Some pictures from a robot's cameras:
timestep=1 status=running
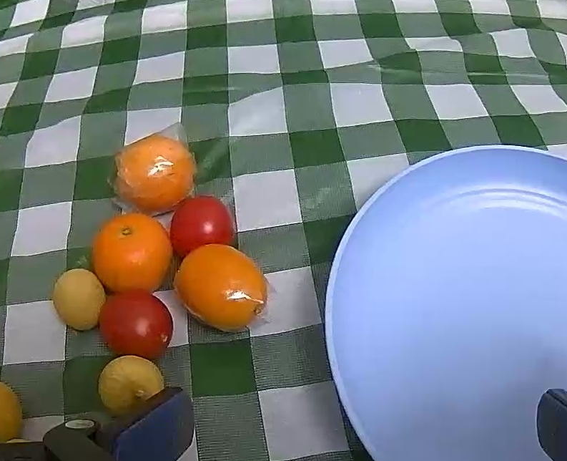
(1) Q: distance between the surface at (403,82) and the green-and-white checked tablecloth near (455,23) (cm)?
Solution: I get 9.3 centimetres.
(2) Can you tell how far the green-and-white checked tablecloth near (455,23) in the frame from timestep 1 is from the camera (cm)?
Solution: Maybe 36.2 centimetres.
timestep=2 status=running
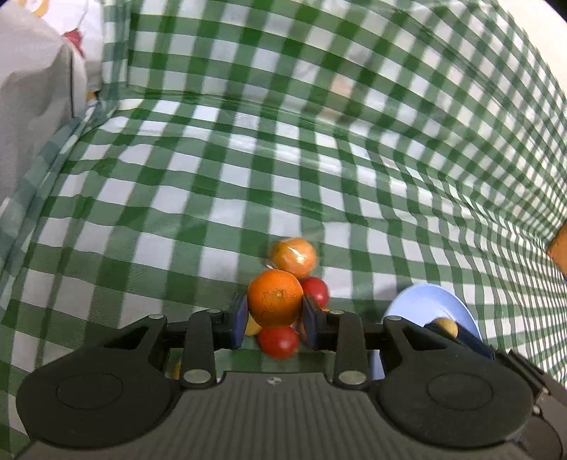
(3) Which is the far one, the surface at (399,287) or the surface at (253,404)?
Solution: The more distant is the surface at (399,287).
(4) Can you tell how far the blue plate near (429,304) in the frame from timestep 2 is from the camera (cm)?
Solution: Close to 27.1 centimetres.
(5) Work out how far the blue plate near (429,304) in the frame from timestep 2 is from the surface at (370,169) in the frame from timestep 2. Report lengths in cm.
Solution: Best guess: 21.5 centimetres.
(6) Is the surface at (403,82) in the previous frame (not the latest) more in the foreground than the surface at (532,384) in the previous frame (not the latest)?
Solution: No
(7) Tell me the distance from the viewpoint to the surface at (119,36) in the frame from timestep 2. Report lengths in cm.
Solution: I'd estimate 21.9 centimetres.
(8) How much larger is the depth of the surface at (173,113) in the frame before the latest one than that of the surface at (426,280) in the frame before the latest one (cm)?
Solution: by 6.7 centimetres
